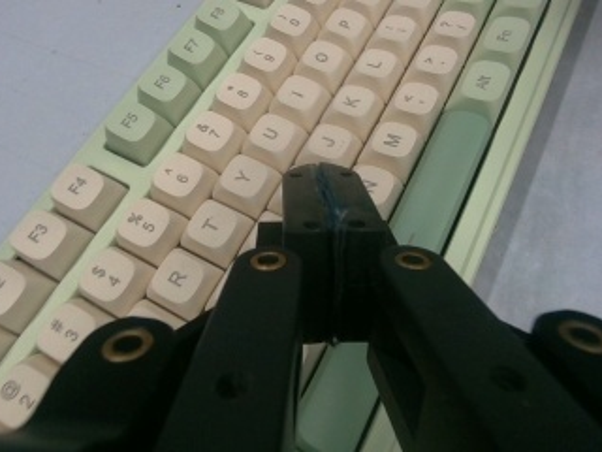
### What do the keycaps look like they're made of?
The keycaps appear to be made of plastic.

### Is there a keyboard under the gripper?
Yes, there is a keyboard beneath the gripper.

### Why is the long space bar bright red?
It's actually green, not red.

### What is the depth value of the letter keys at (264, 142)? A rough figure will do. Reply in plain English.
That's 137mm.

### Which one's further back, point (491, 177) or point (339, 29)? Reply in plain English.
The more distant is point (339, 29).

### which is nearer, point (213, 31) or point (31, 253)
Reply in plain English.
Point (31, 253) is in front.

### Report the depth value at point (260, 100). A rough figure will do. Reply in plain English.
Around 144mm.

